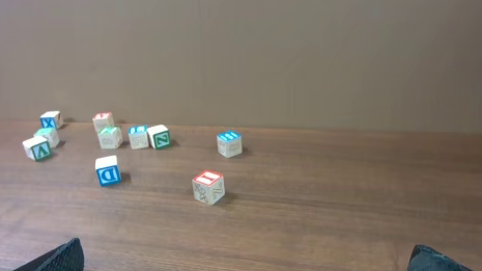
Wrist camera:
If the pale cube seen at (208, 181) and the blue-faced cube seen at (107, 167) traded places, would the pale cube seen at (208, 181) then be on the right or left of the blue-faced cube seen at (107, 167) in the photo?
left
Cutting the photo along a vertical line between the blue-faced cube seen at (107, 167) and the pale cube seen at (208, 181), which half, right or left, would the pale cube seen at (208, 181) end up in?
right
